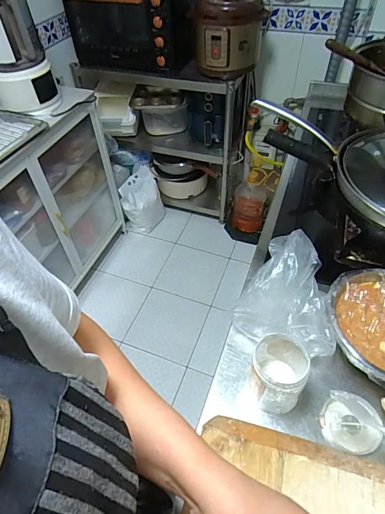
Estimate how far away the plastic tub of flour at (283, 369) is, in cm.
54.6
